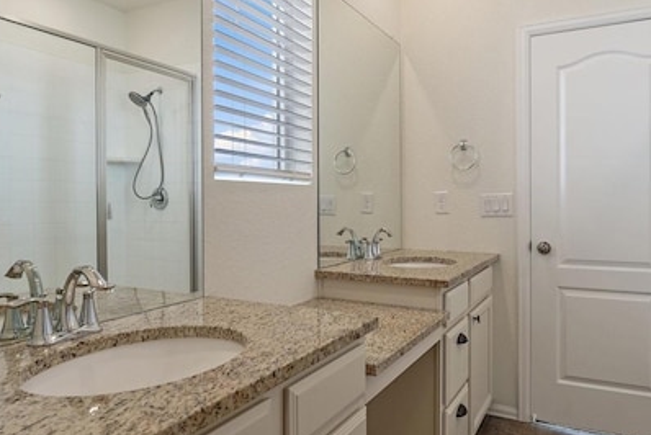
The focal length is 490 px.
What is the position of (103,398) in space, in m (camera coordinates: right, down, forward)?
(-0.32, 0.26, 0.72)

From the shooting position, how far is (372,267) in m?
2.16

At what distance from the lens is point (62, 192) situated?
3.57 feet

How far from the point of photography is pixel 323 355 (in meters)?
0.95

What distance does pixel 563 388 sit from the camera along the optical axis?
2441 mm

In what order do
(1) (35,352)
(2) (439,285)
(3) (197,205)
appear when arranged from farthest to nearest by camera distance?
(2) (439,285), (3) (197,205), (1) (35,352)

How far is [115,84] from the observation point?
47.7 inches

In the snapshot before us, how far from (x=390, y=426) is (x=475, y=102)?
1.74 meters

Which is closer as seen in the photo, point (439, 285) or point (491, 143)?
point (439, 285)

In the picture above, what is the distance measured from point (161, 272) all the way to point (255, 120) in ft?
2.08

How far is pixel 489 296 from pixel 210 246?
63.5 inches

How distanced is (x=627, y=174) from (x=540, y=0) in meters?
1.01

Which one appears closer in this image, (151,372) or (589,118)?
(151,372)

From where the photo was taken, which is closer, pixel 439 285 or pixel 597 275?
pixel 439 285

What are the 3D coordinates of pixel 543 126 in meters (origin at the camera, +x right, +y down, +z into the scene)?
(1.13, -0.47, 2.48)

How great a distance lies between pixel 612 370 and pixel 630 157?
40.9 inches

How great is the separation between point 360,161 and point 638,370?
1674mm

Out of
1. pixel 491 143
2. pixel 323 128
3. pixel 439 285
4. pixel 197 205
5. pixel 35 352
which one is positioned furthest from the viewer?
pixel 491 143

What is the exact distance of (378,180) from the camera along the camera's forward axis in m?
2.58

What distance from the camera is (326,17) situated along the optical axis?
2124 millimetres

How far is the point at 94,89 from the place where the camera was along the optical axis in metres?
1.16

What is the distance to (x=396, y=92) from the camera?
2834 millimetres

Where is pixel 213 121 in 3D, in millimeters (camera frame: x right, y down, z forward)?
(-341, -294, 1500)
